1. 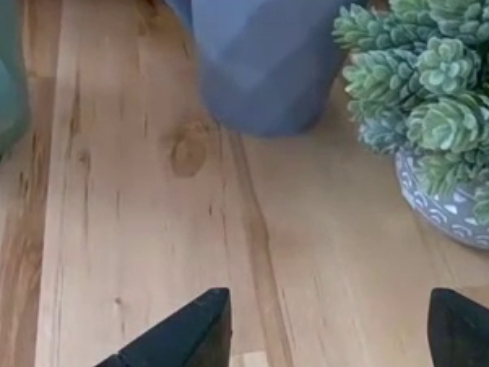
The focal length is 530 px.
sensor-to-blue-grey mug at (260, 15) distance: 22.8 cm.
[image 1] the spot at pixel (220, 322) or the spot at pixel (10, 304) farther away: The spot at pixel (10, 304).
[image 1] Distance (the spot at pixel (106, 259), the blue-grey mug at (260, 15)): 12.4 cm.
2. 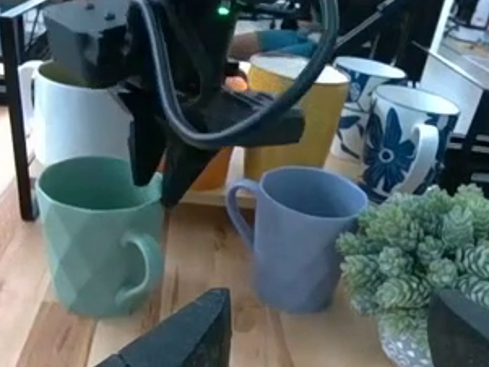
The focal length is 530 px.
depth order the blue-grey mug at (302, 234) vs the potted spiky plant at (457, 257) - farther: The blue-grey mug.
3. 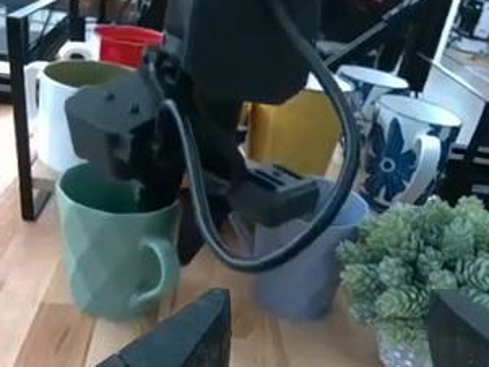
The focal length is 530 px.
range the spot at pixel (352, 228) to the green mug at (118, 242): 16.9 cm.
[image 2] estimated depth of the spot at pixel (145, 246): 35.4 cm.
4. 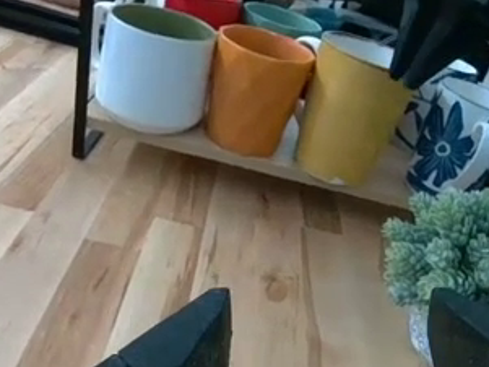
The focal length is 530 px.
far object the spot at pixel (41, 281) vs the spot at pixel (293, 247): The spot at pixel (293, 247).
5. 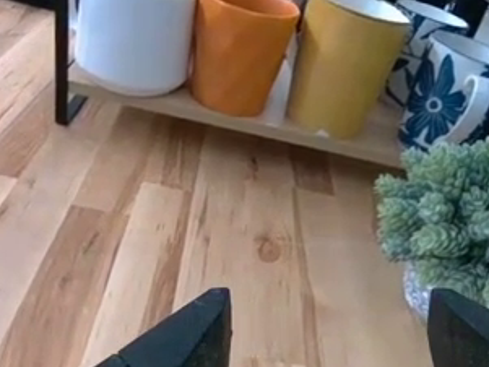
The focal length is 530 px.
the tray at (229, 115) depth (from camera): 49.6 cm.
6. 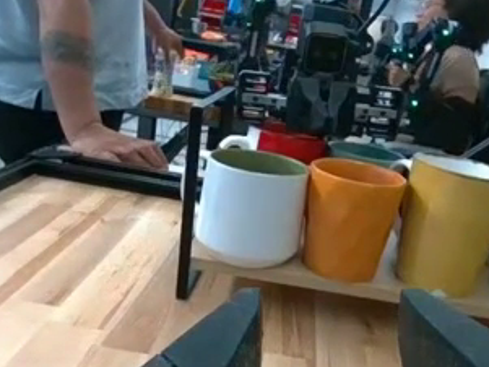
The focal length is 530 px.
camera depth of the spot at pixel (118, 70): 123.1 cm.
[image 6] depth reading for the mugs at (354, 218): 45.2 cm.
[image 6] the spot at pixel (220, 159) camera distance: 51.7 cm.
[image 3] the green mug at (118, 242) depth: 36.3 cm.
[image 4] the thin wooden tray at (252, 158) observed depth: 50.4 cm.
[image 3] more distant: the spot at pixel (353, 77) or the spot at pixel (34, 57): The spot at pixel (353, 77).
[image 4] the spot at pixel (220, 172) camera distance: 55.8 cm.
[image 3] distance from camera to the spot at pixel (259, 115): 49.0 cm.
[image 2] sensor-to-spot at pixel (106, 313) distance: 39.7 cm.
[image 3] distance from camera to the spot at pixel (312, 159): 49.6 cm.
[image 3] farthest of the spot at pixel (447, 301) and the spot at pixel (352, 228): The spot at pixel (352, 228).
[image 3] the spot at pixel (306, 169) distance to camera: 50.1 cm.
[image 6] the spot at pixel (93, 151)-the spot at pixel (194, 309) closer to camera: The spot at pixel (194, 309).
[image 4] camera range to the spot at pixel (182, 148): 49.9 cm.
